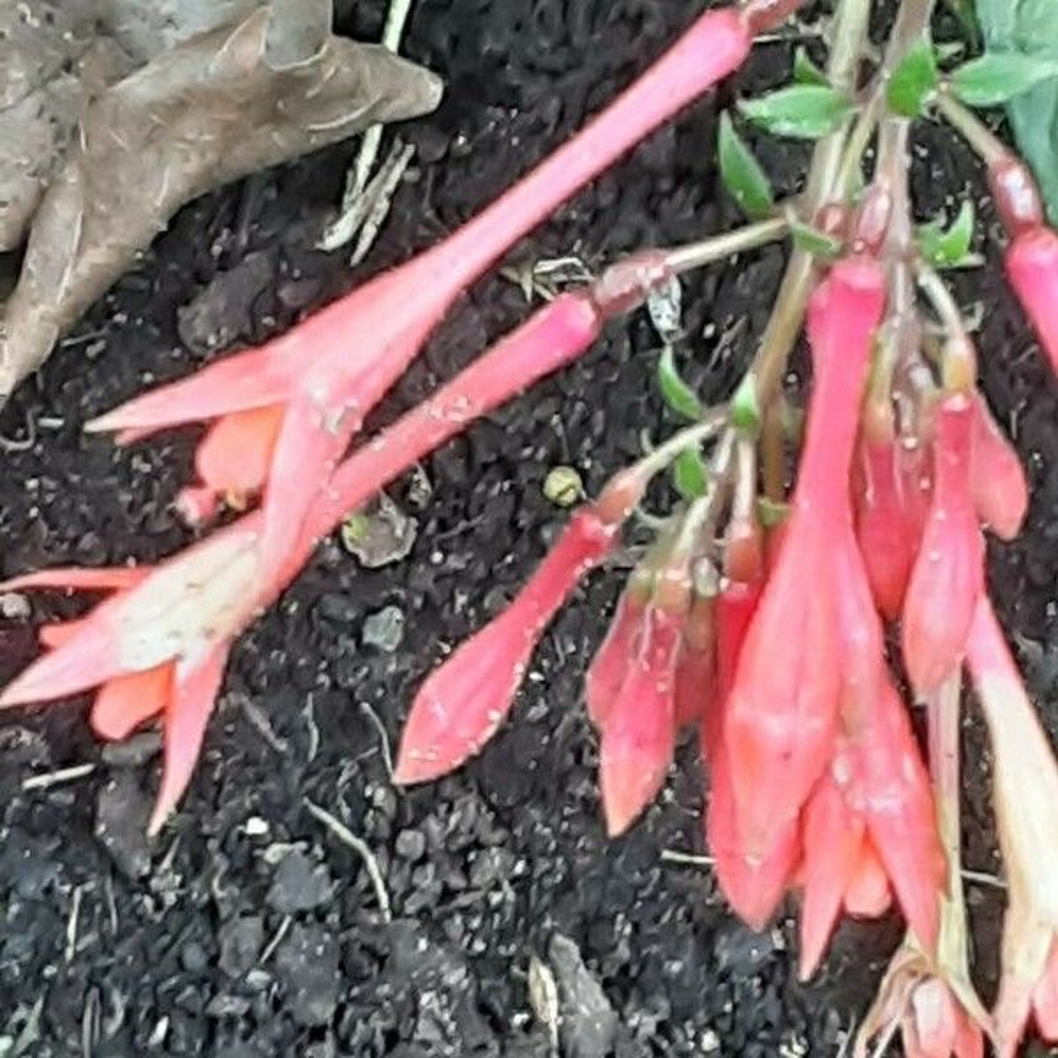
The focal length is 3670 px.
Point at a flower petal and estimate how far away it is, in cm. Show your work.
Location: (205, 394)
Opposite edges: (85, 429), (297, 364)
Size in pixels = √((297 - 85)² + (429 - 364)²) = 222 px
Physical size ≈ 1.6 cm
Distance = focal length · physical size / size in pixels = 3670 · 1.6 / 222 = 26.5 cm
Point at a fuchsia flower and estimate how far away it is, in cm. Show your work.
Location: (390, 316)
Opposite edges: (184, 496), (745, 20)
Size in pixels = √((745 - 184)² + (496 - 20)²) = 736 px
Physical size ≈ 5.3 cm
Distance = focal length · physical size / size in pixels = 3670 · 5.3 / 736 = 26.4 cm
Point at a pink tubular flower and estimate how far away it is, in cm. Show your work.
Location: (803, 581)
Opposite edges: (760, 856), (861, 258)
Size in pixels = √((861 - 760)² + (856 - 258)²) = 606 px
Physical size ≈ 4.3 cm
Distance = focal length · physical size / size in pixels = 3670 · 4.3 / 606 = 26.0 cm
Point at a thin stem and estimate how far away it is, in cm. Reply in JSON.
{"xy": [725, 244], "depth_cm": 27.5}
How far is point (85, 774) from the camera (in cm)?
35.7
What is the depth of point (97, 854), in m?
0.356
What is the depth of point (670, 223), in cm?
35.7
